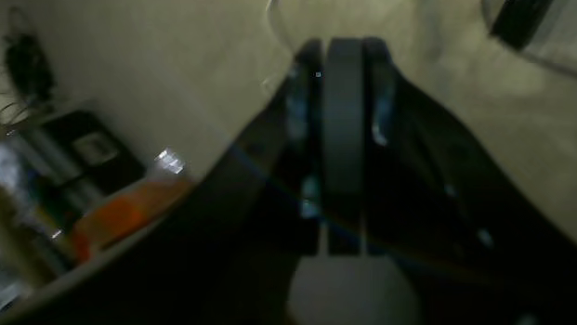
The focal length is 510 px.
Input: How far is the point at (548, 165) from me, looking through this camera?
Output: That's 595 mm.
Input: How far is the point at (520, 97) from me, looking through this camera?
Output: That's 579 mm.
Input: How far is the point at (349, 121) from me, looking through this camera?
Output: That's 89 mm.
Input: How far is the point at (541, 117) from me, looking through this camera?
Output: That's 571 mm.
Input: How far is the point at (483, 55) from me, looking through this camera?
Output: That's 587 mm.
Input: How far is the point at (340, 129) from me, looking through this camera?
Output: That's 90 mm.
